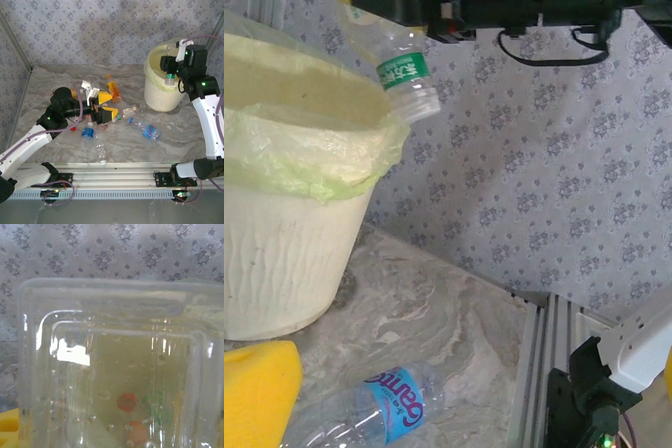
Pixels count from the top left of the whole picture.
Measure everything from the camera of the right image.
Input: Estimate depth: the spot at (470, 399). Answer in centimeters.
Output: 50.0
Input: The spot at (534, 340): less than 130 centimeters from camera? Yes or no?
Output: Yes
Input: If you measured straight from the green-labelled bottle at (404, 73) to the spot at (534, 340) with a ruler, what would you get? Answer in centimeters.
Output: 51.6
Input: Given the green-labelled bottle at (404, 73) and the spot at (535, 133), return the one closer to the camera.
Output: green-labelled bottle at (404, 73)
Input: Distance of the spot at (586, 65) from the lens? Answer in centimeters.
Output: 59.2
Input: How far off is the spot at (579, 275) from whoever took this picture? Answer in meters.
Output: 0.749
